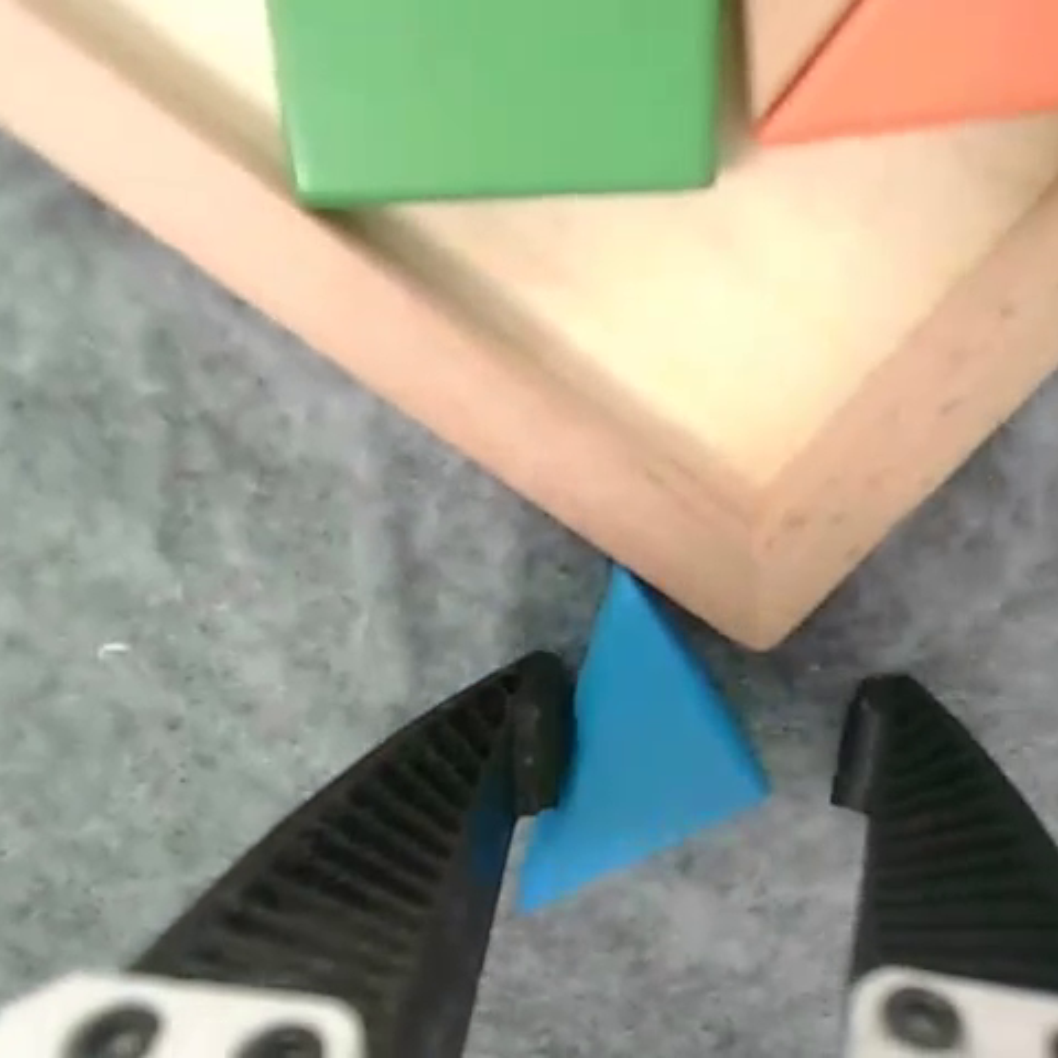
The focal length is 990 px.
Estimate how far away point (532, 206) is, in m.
0.09
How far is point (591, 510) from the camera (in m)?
0.10
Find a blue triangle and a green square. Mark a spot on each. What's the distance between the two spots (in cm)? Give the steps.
Blue triangle: pixel (646, 761), depth ≈ 11.0 cm
Green square: pixel (492, 91), depth ≈ 7.8 cm
Gap across the image ≈ 6.1 cm
Depth gap = 11.0 - 7.8 = 3.2 cm
Total distance = √(gap across the image² + depth gap²) = √(6.1² + 3.2²) = 6.9 cm
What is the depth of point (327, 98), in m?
0.08
